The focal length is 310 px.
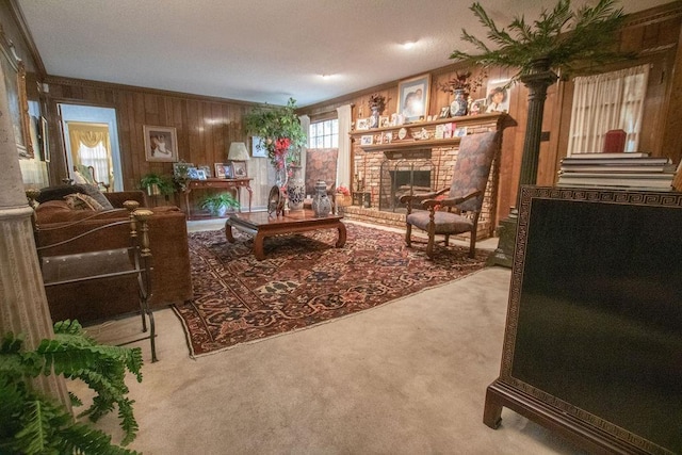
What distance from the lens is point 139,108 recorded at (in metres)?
5.74

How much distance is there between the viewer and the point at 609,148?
3.36ft

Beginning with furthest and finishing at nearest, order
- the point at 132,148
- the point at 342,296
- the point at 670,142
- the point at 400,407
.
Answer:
1. the point at 132,148
2. the point at 670,142
3. the point at 342,296
4. the point at 400,407

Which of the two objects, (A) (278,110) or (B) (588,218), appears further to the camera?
(A) (278,110)

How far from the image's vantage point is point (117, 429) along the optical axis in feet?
3.38

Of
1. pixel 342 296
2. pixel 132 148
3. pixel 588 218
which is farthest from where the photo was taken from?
pixel 132 148

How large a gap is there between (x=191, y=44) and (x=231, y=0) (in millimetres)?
1263

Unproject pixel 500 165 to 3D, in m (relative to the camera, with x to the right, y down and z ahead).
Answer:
(2.14, -0.83, 4.16)

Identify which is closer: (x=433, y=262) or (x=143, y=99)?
(x=433, y=262)

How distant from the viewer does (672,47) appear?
9.22 feet

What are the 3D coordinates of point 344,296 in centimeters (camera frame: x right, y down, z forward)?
(3, 48, 213)

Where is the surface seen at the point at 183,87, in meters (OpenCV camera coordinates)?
(-2.89, -2.57, 5.70)

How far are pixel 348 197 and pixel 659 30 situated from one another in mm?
4414

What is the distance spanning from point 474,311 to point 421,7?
2.75 meters

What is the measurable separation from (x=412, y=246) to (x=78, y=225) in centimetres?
291

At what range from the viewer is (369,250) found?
335 cm

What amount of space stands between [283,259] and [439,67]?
3696 millimetres

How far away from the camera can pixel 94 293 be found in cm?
170

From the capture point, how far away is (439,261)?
297 cm

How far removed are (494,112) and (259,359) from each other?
4.01 m

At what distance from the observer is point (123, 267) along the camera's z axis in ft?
5.04

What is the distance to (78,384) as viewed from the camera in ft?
4.12

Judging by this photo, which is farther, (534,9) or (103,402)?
(534,9)
